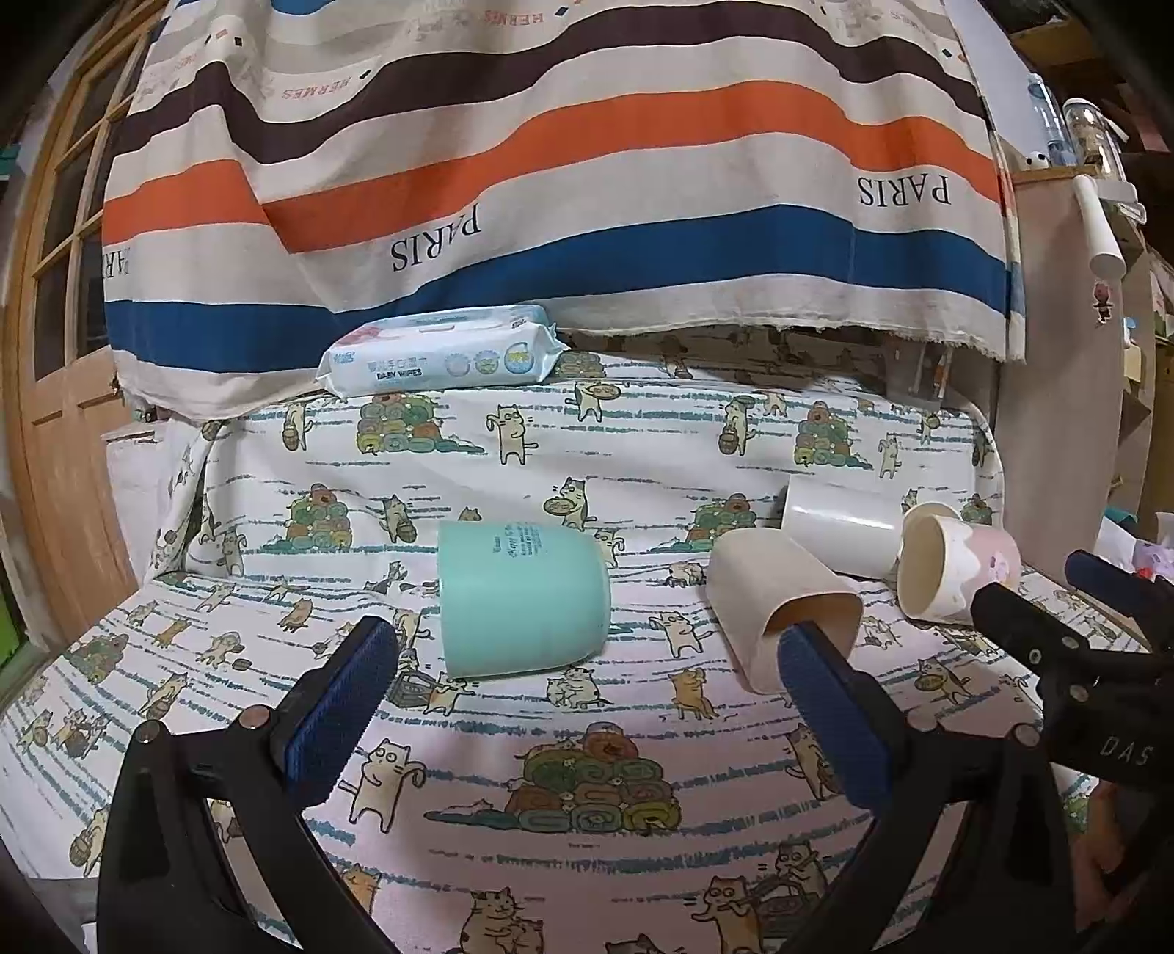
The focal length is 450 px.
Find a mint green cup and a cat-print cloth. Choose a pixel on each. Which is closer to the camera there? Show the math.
Mint green cup: at (523, 591), depth ≈ 21.6 cm
Cat-print cloth: at (629, 800), depth ≈ 16.4 cm
Depths: 16.4 < 21.6
Closer: cat-print cloth
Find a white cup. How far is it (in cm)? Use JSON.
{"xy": [850, 531], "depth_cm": 33.0}
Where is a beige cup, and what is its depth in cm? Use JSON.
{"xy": [764, 584], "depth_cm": 23.4}
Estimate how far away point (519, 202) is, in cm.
36.3
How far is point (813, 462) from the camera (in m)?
0.396
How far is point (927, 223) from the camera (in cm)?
29.1
